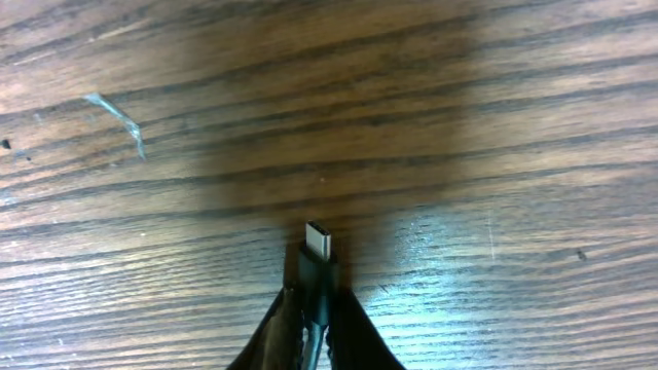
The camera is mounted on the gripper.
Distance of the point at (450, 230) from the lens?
0.083 m.
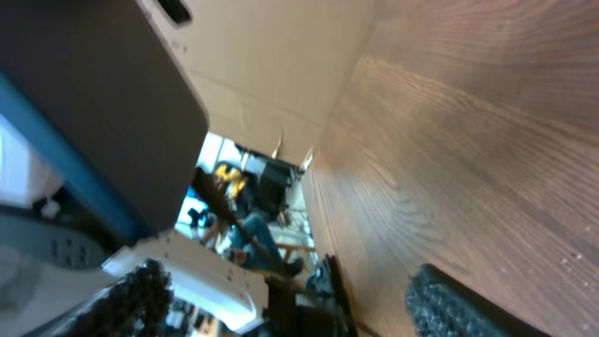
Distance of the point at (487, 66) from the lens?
0.377 m.
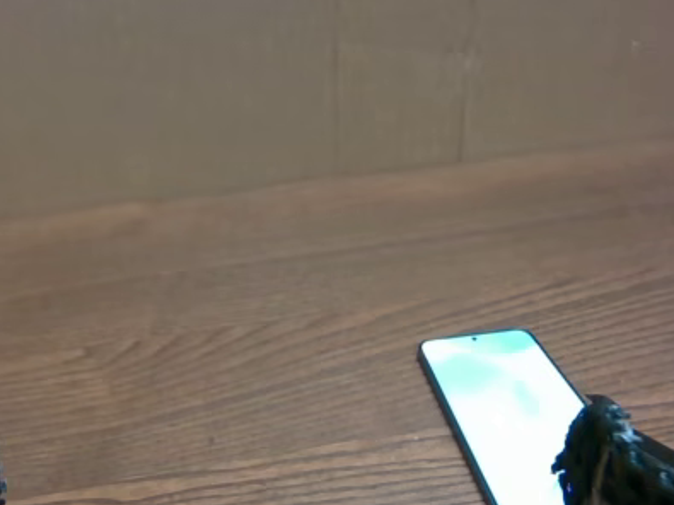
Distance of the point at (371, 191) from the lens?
0.598 m.
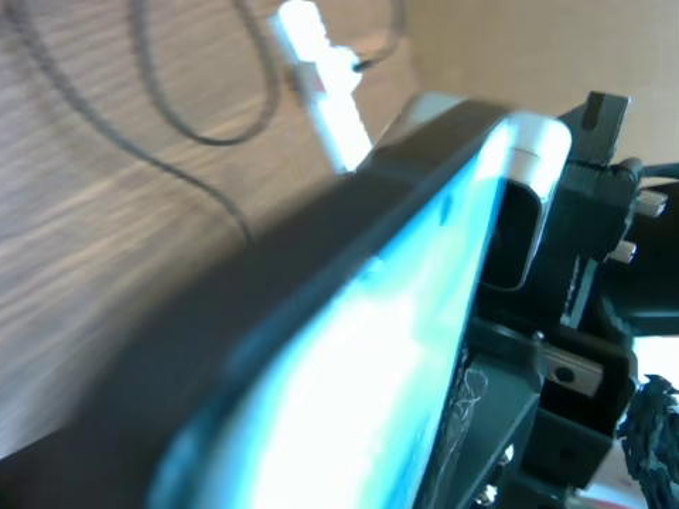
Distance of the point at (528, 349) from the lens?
0.136 m.
